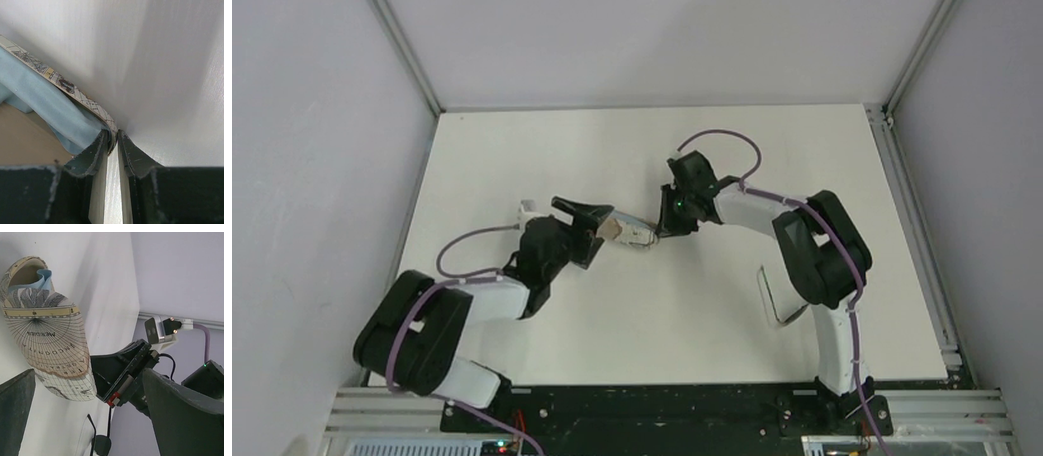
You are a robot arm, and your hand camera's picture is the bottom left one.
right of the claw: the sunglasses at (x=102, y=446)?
yes
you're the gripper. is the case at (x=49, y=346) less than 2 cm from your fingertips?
no
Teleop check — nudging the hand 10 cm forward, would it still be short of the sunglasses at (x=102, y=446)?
no
